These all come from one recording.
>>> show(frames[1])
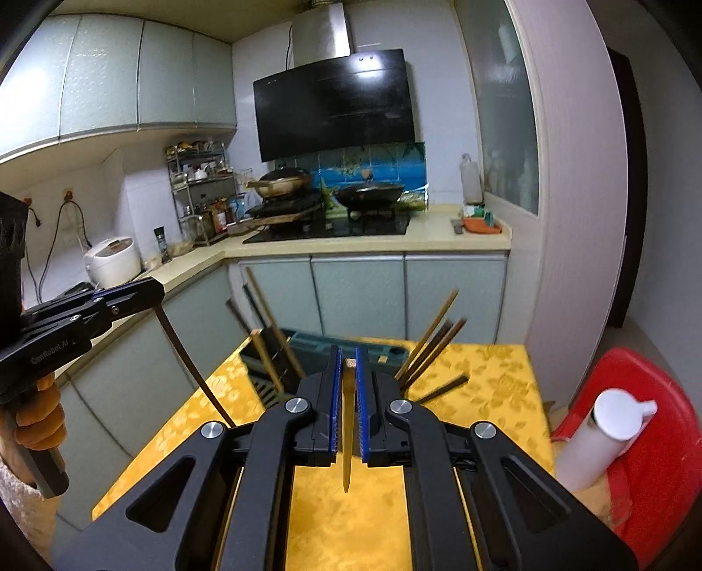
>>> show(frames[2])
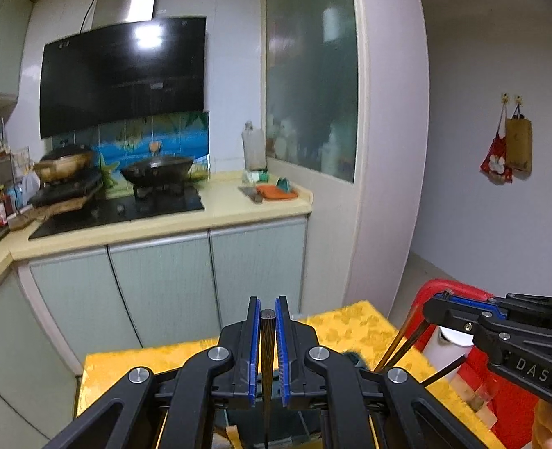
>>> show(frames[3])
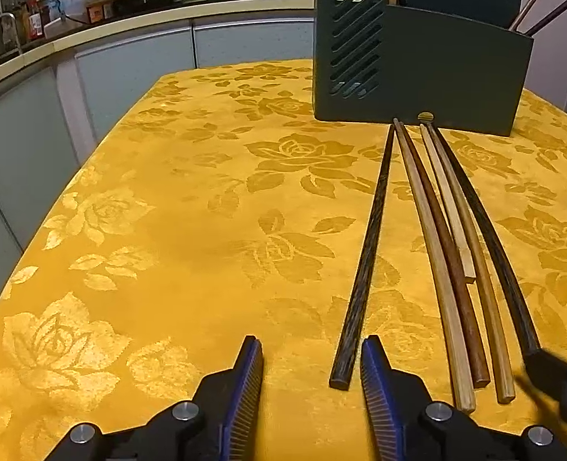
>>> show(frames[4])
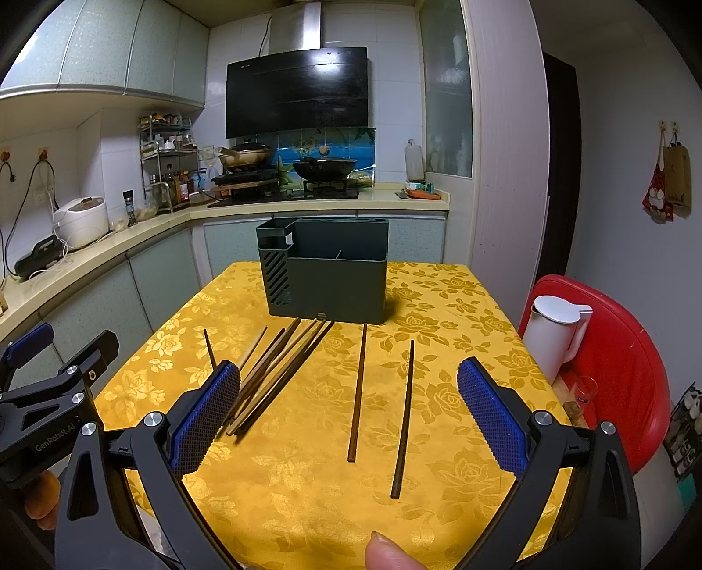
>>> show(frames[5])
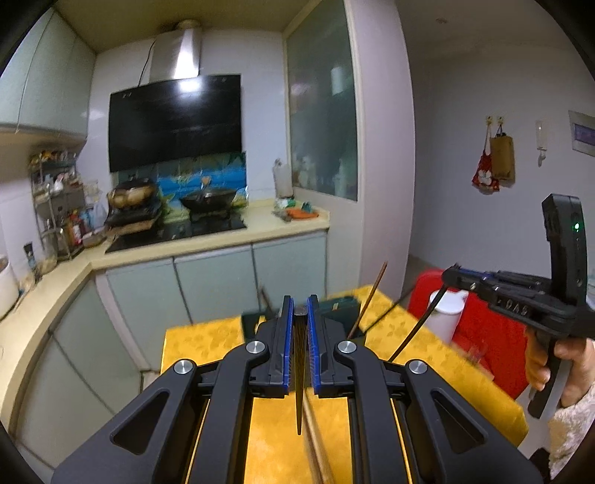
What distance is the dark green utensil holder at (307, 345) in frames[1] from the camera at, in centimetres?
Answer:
33.3
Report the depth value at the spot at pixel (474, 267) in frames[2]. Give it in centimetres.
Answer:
147.0
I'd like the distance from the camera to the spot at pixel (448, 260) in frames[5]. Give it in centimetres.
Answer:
186.5
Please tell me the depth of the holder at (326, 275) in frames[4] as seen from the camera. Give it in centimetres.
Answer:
42.4
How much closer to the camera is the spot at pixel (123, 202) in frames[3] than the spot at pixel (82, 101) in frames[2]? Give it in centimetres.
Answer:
58.6
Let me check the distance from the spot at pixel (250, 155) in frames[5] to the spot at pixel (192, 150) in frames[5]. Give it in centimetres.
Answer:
40.1
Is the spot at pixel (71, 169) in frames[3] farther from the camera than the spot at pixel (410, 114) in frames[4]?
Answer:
no
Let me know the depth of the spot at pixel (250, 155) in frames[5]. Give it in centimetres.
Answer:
141.2
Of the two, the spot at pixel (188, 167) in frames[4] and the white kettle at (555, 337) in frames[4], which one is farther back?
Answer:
spot at pixel (188, 167) in frames[4]
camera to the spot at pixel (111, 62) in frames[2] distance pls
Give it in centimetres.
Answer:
79.6
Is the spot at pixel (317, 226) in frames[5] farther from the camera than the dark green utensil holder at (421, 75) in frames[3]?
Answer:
yes
